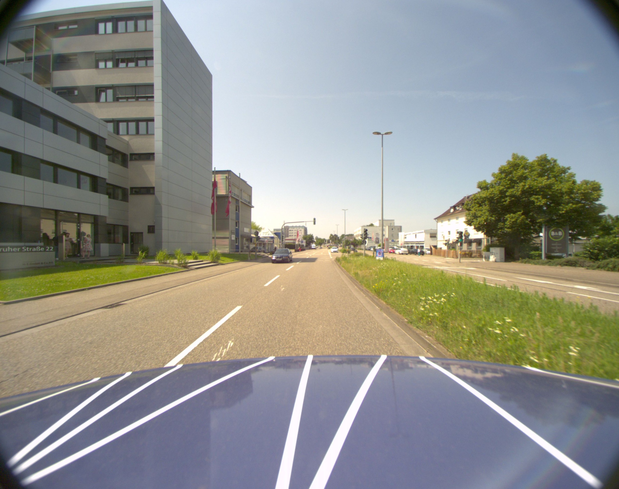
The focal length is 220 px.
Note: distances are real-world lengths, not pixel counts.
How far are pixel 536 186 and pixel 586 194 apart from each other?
2.89 meters

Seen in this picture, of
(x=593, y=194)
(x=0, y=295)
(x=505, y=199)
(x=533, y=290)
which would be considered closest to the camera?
(x=0, y=295)

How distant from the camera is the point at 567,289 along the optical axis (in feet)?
30.1

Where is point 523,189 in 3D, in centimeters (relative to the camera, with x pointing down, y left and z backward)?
(-496, -1836, -1880)

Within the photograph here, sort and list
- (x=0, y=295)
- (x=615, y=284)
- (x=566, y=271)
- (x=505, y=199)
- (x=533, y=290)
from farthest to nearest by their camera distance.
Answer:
(x=505, y=199) > (x=566, y=271) > (x=615, y=284) > (x=533, y=290) > (x=0, y=295)

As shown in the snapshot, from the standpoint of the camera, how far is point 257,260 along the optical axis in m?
23.7

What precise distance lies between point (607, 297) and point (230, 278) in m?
15.2

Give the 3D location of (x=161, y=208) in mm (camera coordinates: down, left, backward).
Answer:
(-3600, 13919, -20304)

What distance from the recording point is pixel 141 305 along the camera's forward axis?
6418 millimetres

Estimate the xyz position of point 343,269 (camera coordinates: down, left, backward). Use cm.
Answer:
(138, -204, -1355)

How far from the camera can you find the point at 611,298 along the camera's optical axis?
25.0ft

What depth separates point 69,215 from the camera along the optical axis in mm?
17525

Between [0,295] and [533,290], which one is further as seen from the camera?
[533,290]

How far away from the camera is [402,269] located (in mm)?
10840

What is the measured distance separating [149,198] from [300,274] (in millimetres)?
17832

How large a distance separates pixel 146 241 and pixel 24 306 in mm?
17175

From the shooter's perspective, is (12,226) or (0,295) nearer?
(0,295)

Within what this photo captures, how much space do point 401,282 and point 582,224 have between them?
72.0ft

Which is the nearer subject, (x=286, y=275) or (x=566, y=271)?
(x=286, y=275)

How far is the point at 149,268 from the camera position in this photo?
41.0ft

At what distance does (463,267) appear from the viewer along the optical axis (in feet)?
61.1

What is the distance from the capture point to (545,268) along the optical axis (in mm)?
16270

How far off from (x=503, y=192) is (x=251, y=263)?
24.8 meters
